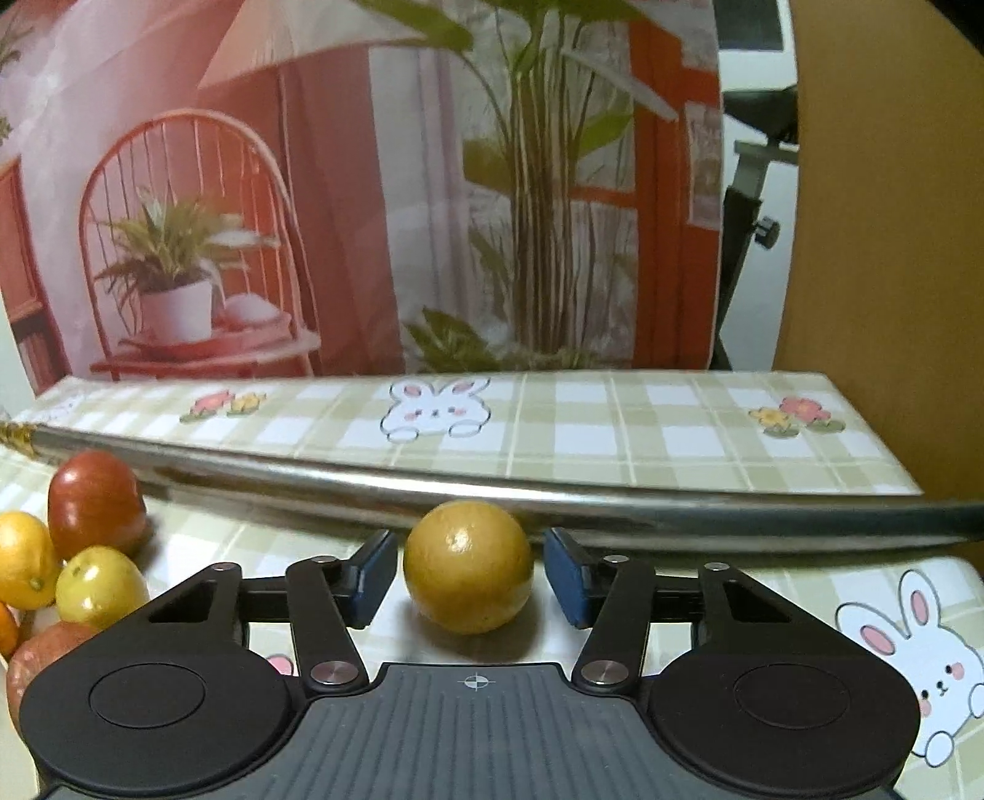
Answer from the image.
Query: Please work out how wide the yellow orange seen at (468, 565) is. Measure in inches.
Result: 1.7 inches
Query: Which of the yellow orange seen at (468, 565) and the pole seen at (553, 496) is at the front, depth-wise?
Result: the yellow orange
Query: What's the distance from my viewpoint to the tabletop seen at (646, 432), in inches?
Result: 10.4 inches
